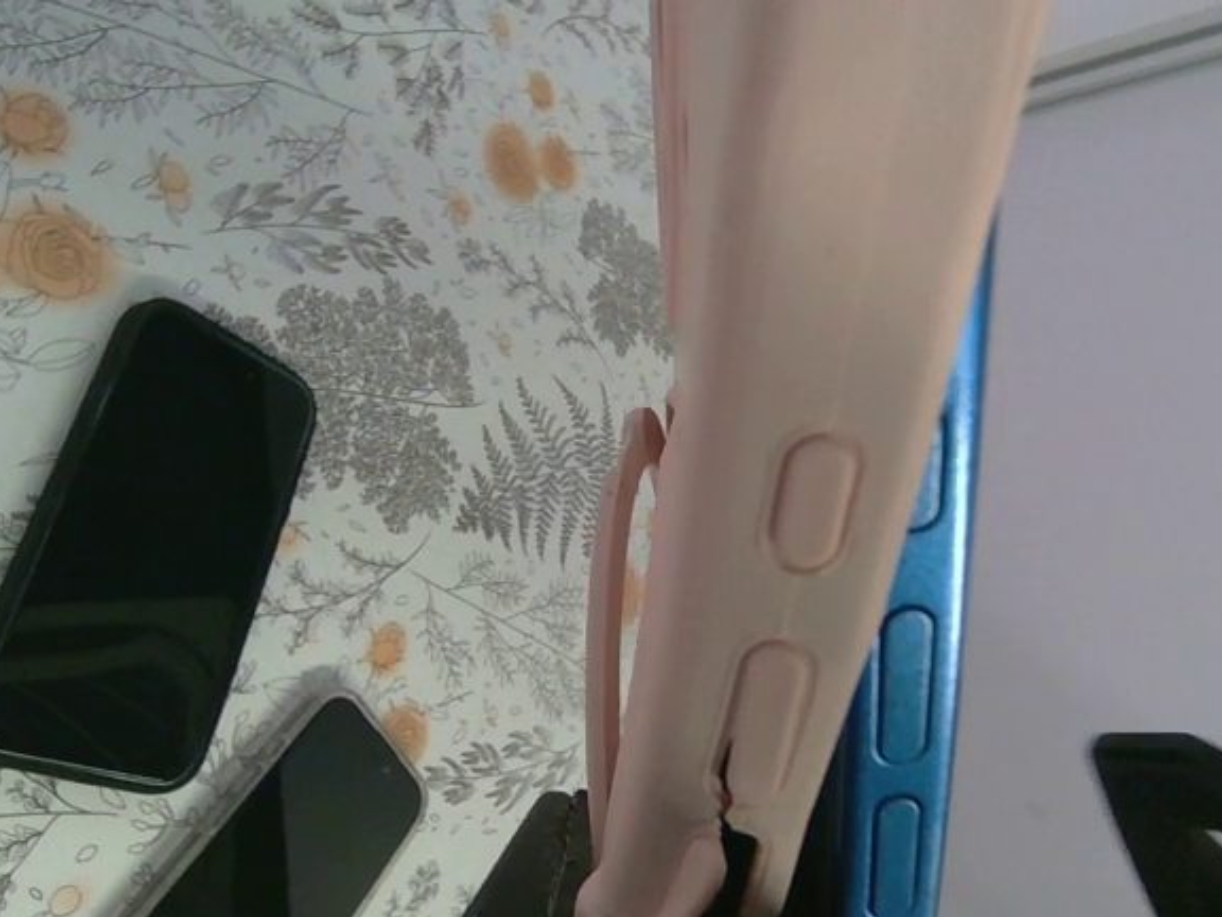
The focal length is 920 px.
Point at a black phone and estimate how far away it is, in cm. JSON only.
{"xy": [109, 648], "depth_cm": 28.0}
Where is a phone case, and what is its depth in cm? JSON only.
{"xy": [126, 330], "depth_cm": 29.2}
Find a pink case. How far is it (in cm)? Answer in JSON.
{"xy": [839, 107], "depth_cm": 4.2}
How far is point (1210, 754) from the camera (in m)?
0.115
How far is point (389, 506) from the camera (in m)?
0.389
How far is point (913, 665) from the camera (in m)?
0.066
